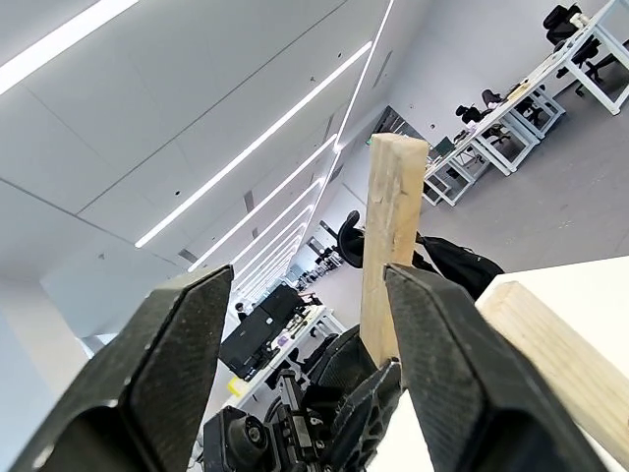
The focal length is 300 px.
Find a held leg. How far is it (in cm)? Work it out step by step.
Pixel: (391, 237)
Opposite edges: (370, 356), (401, 136)
Apparent span = √((401 - 370)² + (356 - 136)²) = 222 px
Physical span ≈ 9.9 cm
Distance = focal length × physical span / apparent span = 300 × 9.9 / 222 = 13.4 cm
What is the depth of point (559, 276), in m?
0.541
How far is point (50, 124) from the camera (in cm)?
180.8
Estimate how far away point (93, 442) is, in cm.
5.4
